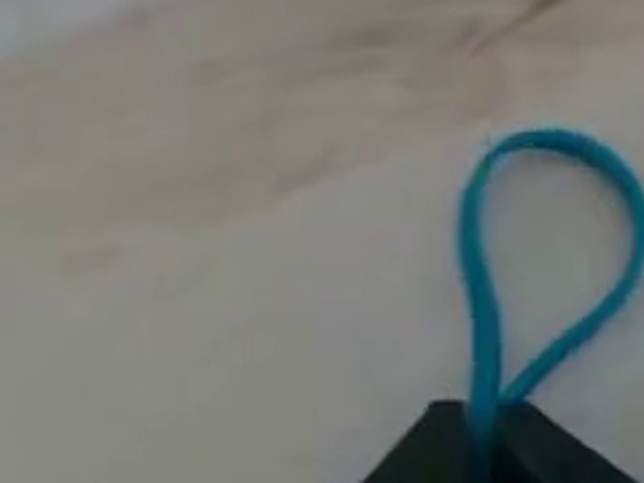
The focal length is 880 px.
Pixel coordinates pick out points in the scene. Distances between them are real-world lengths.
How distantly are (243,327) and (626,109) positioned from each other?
0.177 ft

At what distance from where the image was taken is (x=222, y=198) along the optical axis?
0.11m

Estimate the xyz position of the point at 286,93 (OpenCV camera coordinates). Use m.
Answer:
(-0.004, -0.019, 0.117)

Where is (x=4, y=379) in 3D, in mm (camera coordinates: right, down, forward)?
(-39, 17, 112)

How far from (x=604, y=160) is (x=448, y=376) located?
0.03 meters

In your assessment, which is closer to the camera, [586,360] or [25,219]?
[586,360]

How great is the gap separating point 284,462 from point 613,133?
5.6cm

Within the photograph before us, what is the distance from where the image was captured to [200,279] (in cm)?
11.1

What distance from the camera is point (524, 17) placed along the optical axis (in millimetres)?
113

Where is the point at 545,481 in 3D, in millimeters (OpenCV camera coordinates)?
(21, 23, 80)

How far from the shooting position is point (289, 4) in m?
0.12

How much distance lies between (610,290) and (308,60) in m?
0.05

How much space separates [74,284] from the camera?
4.51 inches

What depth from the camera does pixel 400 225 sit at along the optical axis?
10.7 cm

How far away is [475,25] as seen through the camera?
114 millimetres

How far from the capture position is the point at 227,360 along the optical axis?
0.11m

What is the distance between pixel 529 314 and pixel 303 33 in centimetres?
4.9

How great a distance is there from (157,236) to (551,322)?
0.05m

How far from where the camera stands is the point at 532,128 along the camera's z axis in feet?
0.35

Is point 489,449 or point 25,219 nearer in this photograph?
point 489,449
